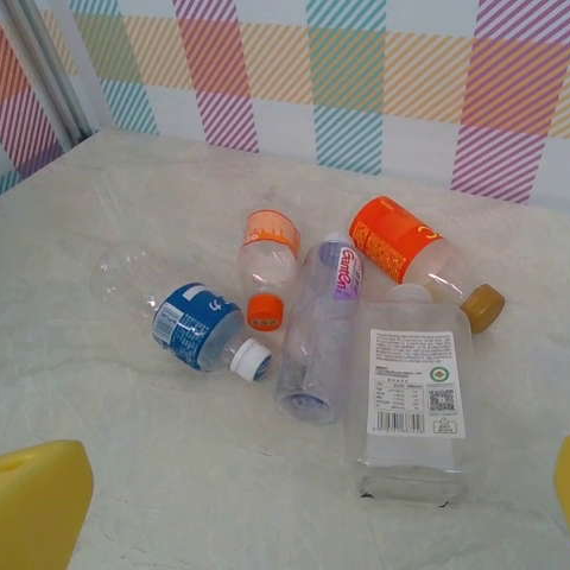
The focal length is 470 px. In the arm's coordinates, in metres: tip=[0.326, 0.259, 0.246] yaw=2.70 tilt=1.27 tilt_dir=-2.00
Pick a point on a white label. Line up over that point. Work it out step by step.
White label: at (416, 398)
Going straight down, the gripper lands: below the picture
Gap right in the picture ≈ 0.053 m
Gap up in the picture ≈ 0.128 m
Picture right, in the arm's axes = (cos(yaw), sin(yaw)) = (cos(2.70), sin(2.70)) = (-0.904, 0.427)
Picture up, in the arm's axes = (-sin(yaw), cos(yaw)) = (-0.427, -0.904)
Move = gap right · picture right + gap up · picture up = 0.053 · (-0.904, 0.427) + 0.128 · (-0.427, -0.904) = (-0.103, -0.093) m
New position = tip + move = (0.326, 0.259) + (-0.103, -0.093) = (0.223, 0.166) m
Length of the move = √((-0.103)² + (-0.093)²) = 0.139 m
Lined up already (within 0.02 m)? 0.139 ≥ 0.02, so no
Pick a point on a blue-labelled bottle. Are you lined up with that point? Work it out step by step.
Blue-labelled bottle: at (196, 325)
Going straight down, the gripper lands: below the picture
Gap right in the picture ≈ -0.103 m
Gap up in the picture ≈ 0.195 m
Picture right, in the arm's axes = (cos(yaw), sin(yaw)) = (cos(2.70), sin(2.70)) = (-0.904, 0.427)
Picture up, in the arm's axes = (-sin(yaw), cos(yaw)) = (-0.427, -0.904)
Move = gap right · picture right + gap up · picture up = -0.103 · (-0.904, 0.427) + 0.195 · (-0.427, -0.904) = (0.010, -0.220) m
New position = tip + move = (0.326, 0.259) + (0.010, -0.220) = (0.336, 0.039) m
Length of the move = √(0.010² + (-0.220)²) = 0.220 m
Lined up (within 0.02 m)? 0.220 ≥ 0.02, so no
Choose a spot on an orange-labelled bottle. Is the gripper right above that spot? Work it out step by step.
Orange-labelled bottle: at (392, 236)
Going straight down, the gripper lands: below the picture
Gap right in the picture ≈ 0.056 m
Gap up in the picture ≈ 0.285 m
Picture right, in the arm's axes = (cos(yaw), sin(yaw)) = (cos(2.70), sin(2.70)) = (-0.904, 0.427)
Picture up, in the arm's axes = (-sin(yaw), cos(yaw)) = (-0.427, -0.904)
Move = gap right · picture right + gap up · picture up = 0.056 · (-0.904, 0.427) + 0.285 · (-0.427, -0.904) = (-0.172, -0.234) m
New position = tip + move = (0.326, 0.259) + (-0.172, -0.234) = (0.154, 0.025) m
Length of the move = √((-0.172)² + (-0.234)²) = 0.290 m
Lined up (within 0.02 m)? 0.290 ≥ 0.02, so no
